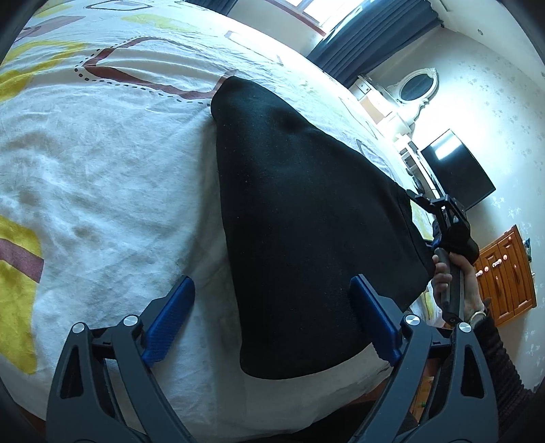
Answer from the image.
[request] Point to the bed sheet. If something is missing from the image, reply "null".
[reply] column 102, row 163
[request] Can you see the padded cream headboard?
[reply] No
